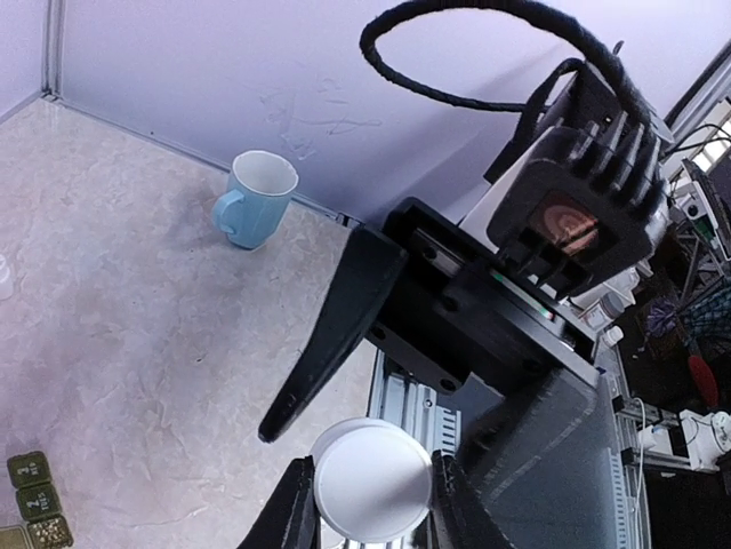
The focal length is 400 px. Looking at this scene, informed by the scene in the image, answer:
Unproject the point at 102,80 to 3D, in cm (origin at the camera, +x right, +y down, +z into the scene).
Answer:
(-48.2, -35.4, 56.6)

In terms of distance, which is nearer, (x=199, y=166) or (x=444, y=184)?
(x=199, y=166)

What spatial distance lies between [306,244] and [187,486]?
365 millimetres

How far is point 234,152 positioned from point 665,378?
3133 millimetres

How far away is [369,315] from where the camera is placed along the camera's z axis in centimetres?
13.0

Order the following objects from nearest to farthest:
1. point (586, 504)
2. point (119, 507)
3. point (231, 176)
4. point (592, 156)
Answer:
point (592, 156), point (119, 507), point (231, 176), point (586, 504)

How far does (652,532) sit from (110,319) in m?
0.92

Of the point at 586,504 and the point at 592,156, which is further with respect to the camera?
the point at 586,504

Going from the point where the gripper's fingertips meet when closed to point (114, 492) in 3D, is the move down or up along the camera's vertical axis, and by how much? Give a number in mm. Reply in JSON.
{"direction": "down", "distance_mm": 148}

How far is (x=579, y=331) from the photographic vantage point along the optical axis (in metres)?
0.14

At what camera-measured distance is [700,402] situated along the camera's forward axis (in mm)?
1705

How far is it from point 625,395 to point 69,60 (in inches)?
49.54

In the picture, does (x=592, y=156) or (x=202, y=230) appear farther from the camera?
(x=202, y=230)

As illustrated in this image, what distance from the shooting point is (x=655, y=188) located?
66 mm

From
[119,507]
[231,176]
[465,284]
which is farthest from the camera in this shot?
[231,176]

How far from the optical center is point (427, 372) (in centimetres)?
17.1

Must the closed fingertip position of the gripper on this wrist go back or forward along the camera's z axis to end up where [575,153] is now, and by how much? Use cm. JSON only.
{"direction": "back", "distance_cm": 2.5}

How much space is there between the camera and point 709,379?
1678mm

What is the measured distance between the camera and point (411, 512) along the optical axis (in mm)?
80

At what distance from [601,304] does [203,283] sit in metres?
0.69

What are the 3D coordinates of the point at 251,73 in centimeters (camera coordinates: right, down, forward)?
(-17.7, -31.0, 55.3)

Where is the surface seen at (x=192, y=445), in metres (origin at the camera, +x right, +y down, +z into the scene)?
(-0.171, 0.166, 0.346)

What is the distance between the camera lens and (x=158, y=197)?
0.51 m

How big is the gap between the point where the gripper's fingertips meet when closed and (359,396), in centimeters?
38.2

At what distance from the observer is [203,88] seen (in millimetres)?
574

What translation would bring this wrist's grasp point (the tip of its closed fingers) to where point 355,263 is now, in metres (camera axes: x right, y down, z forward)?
(-0.005, -0.055, 0.043)

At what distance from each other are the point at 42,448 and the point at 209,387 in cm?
19.1
